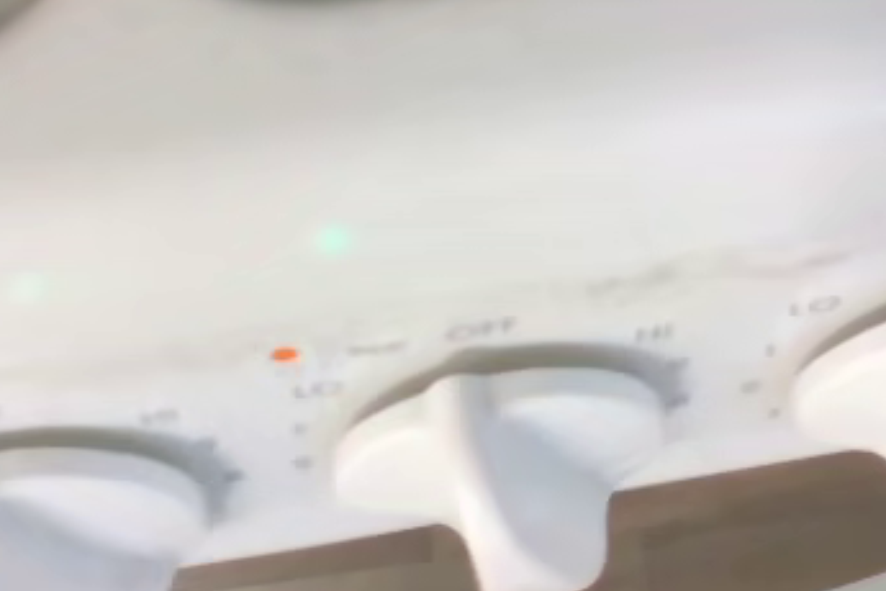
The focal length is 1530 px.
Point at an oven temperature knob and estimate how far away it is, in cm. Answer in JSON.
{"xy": [517, 456], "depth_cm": 20.8}
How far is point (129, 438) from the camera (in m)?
0.22
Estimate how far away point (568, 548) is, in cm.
22.4
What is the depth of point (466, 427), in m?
0.20
